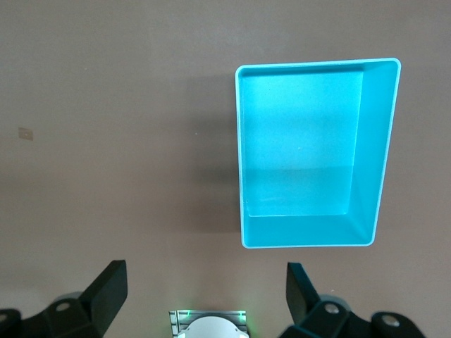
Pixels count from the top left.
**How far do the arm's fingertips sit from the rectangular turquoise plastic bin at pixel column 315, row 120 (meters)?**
roughly 0.43 meters

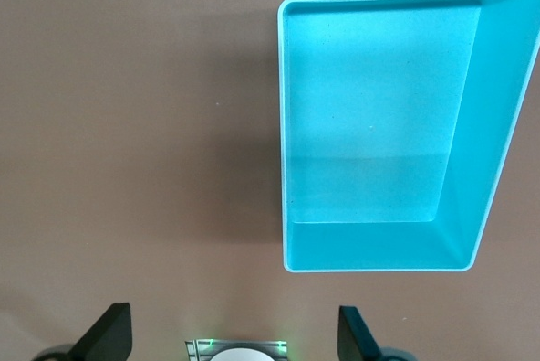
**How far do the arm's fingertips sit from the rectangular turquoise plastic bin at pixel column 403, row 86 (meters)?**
roughly 0.38 meters

